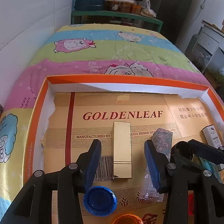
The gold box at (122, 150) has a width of 2cm.
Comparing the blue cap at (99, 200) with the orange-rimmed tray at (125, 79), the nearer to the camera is the blue cap.
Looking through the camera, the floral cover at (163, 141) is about 12cm away.
